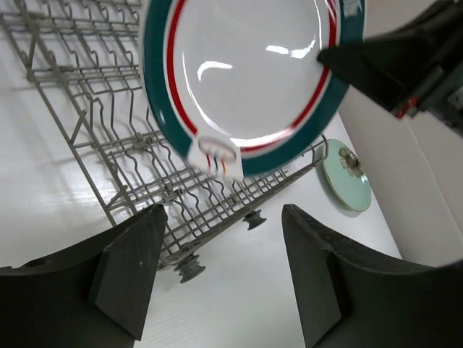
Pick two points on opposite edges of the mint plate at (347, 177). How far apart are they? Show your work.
Actual size ≈ 20.1 cm
Edge pixels: (327, 140), (363, 211)
Apparent size = √((363 − 327)² + (211 − 140)²) = 80 px
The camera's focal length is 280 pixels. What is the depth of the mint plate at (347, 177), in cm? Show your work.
Depth = focal length × actual size / apparent size = 280 × 20.1 / 80 = 70.3 cm
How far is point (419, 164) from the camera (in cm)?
77.1
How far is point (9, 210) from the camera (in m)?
0.281
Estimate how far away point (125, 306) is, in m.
0.097
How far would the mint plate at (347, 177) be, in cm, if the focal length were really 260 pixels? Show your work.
Depth = focal length × actual size / apparent size = 260 × 20.1 / 80 = 65.3 cm
